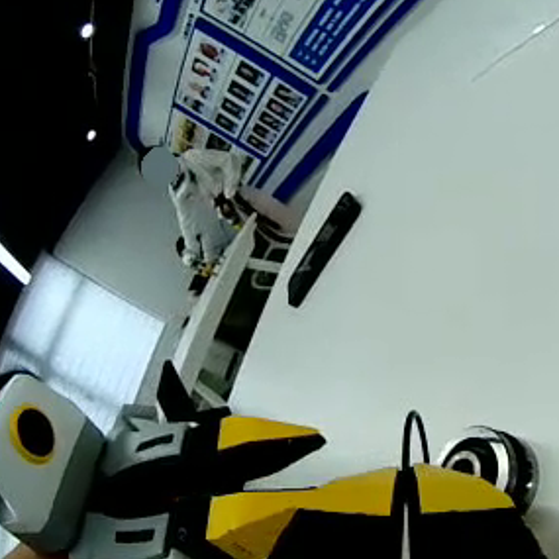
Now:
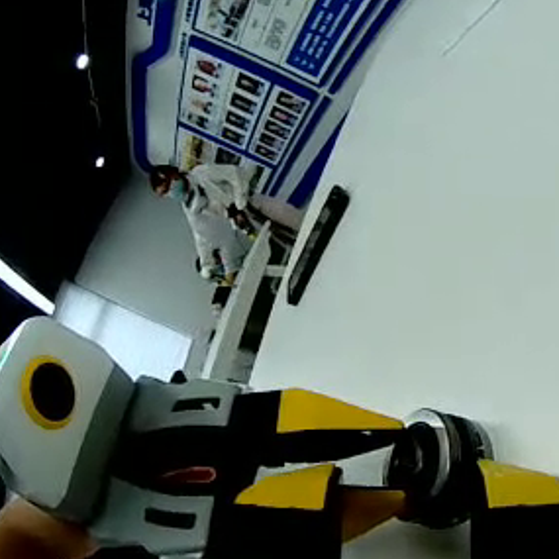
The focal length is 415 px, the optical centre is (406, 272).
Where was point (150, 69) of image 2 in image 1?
[152, 47]
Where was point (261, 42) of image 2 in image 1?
[267, 32]
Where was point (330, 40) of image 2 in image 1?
[336, 38]
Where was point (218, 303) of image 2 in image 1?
[195, 290]
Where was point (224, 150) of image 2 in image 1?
[216, 136]
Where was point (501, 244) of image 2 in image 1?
[543, 283]
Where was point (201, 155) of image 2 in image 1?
[192, 139]
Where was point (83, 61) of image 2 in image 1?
[87, 31]
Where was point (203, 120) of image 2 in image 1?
[198, 104]
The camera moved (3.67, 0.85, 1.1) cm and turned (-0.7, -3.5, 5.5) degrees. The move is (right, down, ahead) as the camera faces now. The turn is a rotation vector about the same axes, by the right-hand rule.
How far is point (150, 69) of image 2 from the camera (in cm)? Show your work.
Match in image 1: (152, 47)
Lens distortion: too large to triangulate
Estimated depth ≈ 260.1 cm
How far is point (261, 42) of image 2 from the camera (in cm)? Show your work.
Match in image 1: (267, 32)
Lens distortion: too large to triangulate
Estimated depth ≈ 234.2 cm
